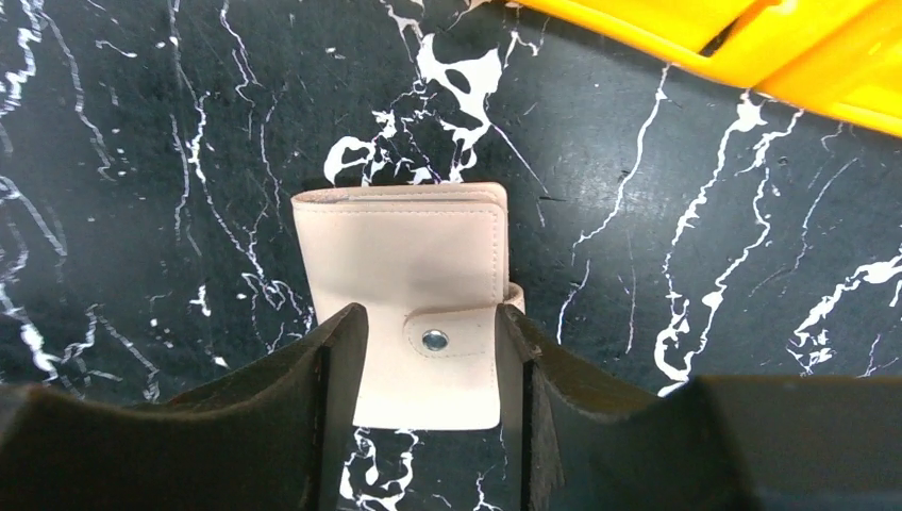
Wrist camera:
Q: Measure the sideways offset of the card holder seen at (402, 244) from the jaws. (Unit: cm)
A: 1 to the left
Q: How far must I push the gripper forward so the fingertips line up with the card holder? (Unit: cm) Just the number.
A: 3
